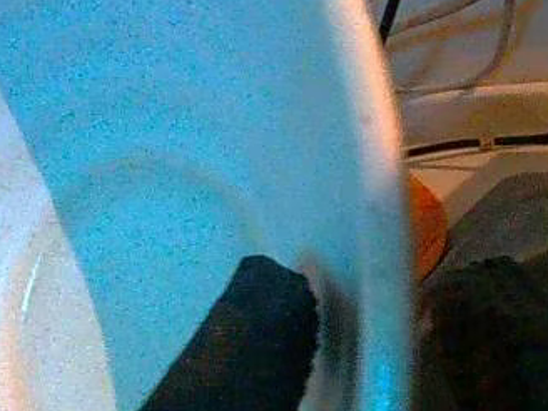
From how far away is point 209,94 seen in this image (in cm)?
12.6

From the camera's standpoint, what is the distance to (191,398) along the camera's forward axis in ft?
0.219

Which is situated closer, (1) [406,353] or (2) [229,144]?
(1) [406,353]

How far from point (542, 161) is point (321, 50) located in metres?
0.364

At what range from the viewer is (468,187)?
40.7 centimetres

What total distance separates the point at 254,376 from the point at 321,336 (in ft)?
0.100

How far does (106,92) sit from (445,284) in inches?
3.35

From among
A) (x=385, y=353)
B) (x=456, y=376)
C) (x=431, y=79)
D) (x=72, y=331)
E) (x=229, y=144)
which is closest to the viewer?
(x=385, y=353)

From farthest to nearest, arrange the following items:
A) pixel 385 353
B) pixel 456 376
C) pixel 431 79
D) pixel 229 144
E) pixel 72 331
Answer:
pixel 431 79 > pixel 72 331 > pixel 229 144 > pixel 456 376 > pixel 385 353

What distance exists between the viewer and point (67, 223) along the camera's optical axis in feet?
0.509

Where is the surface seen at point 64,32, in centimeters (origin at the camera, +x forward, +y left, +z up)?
(14.3, 4.3, 3.6)

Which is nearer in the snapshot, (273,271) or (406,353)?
(406,353)

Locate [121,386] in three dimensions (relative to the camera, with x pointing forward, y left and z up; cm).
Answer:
(14.3, 3.3, -3.9)

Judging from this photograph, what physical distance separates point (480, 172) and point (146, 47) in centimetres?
32.5

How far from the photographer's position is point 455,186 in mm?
415

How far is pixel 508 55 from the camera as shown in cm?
43.0

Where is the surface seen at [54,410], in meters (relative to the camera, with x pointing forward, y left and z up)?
(0.151, 0.049, -0.046)

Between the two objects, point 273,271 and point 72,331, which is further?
point 72,331

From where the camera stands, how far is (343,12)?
0.073 meters

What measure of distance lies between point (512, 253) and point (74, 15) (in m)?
0.259

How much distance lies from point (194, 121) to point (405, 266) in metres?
0.076

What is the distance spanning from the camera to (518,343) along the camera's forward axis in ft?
0.241

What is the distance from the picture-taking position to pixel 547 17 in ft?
1.310
